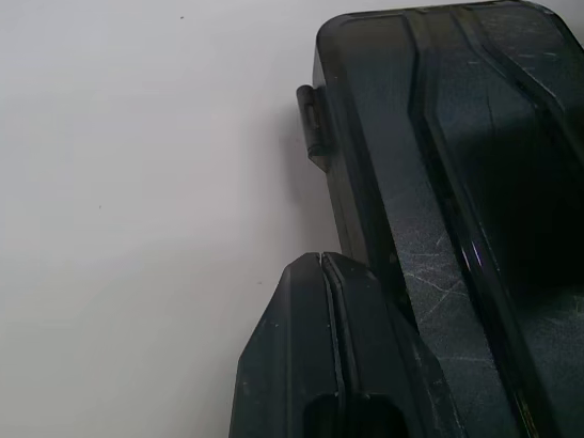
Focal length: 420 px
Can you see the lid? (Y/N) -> Y
